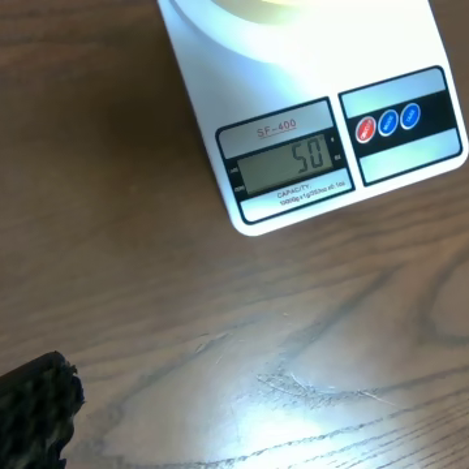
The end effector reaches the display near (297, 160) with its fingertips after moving 10mm right, 5mm up and 162mm forward.
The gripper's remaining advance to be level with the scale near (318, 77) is 181mm.
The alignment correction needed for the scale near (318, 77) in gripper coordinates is 21mm right and 47mm up.
